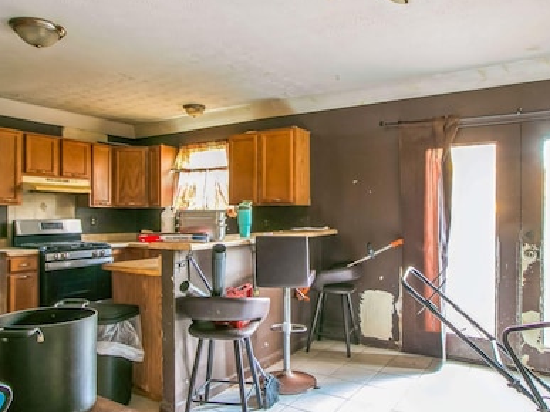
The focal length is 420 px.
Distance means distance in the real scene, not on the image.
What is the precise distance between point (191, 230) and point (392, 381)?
2.41 m

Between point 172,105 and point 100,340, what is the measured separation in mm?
2987

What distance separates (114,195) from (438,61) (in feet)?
14.2

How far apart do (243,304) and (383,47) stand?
2.14 metres

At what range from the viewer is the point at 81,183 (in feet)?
17.3

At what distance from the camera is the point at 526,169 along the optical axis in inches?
133

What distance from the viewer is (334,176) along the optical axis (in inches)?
174

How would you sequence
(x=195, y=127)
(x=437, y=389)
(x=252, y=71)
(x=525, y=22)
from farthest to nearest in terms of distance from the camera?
(x=195, y=127) → (x=252, y=71) → (x=437, y=389) → (x=525, y=22)

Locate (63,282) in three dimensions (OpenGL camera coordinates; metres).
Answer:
(-2.25, -0.81, -4.59)

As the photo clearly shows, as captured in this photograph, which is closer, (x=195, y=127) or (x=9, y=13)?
(x=9, y=13)

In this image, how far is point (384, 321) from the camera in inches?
160

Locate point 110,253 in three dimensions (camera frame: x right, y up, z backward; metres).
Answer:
(-1.97, -0.57, -5.14)

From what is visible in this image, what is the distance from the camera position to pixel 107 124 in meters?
5.86

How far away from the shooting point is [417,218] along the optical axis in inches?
151

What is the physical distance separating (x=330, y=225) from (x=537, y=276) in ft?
6.38

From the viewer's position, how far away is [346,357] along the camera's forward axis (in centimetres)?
386

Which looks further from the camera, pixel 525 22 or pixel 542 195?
pixel 542 195

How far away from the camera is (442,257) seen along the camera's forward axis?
366 cm

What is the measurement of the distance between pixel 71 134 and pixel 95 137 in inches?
13.2

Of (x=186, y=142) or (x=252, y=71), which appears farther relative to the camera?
(x=186, y=142)

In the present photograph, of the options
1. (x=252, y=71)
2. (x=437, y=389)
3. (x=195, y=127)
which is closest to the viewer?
(x=437, y=389)

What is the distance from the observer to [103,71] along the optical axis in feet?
12.3

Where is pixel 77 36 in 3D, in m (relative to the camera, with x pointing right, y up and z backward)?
(-1.37, 1.18, -2.98)
